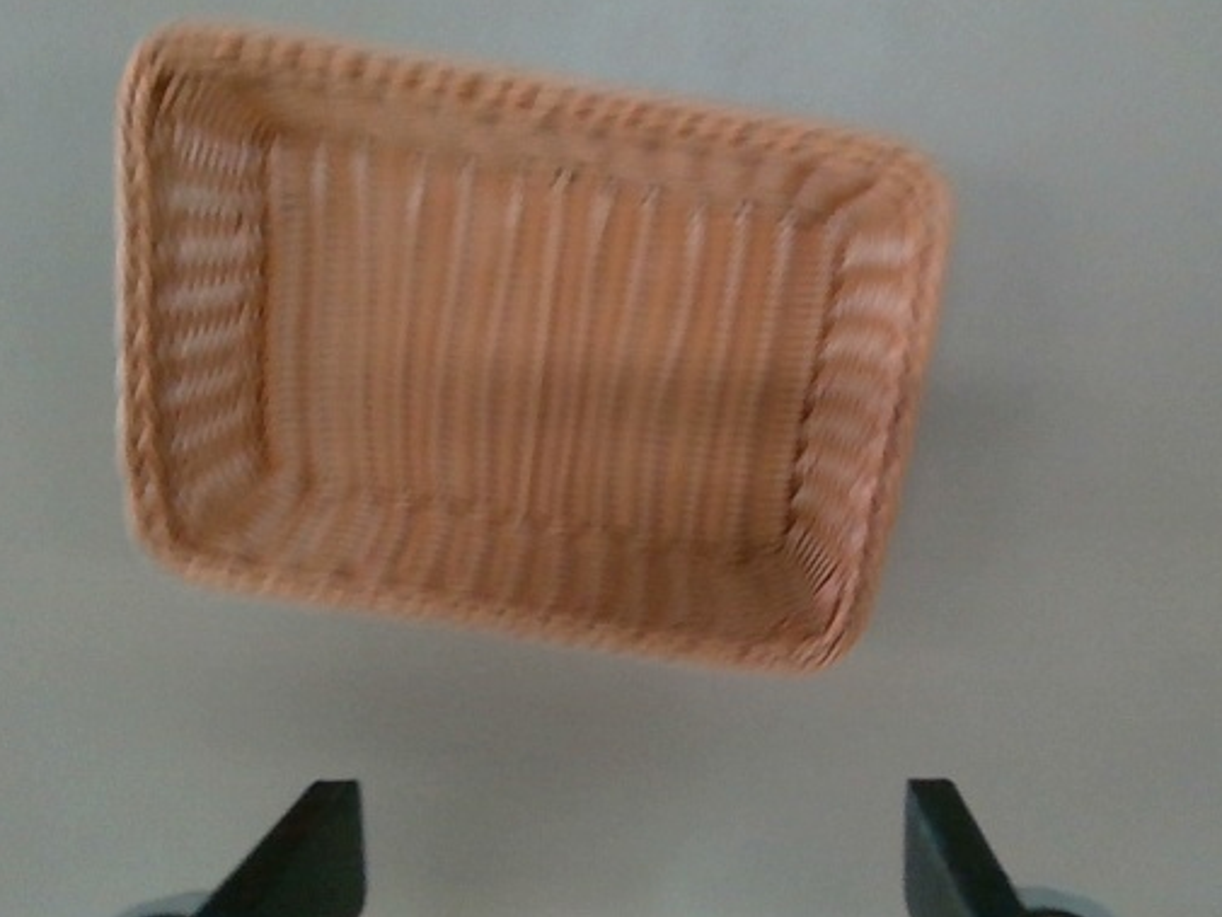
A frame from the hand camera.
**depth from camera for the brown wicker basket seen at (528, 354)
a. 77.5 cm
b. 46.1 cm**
b

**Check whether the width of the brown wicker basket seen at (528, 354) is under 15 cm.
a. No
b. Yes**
a

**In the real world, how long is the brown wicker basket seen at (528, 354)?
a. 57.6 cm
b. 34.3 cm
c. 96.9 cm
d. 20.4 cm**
b

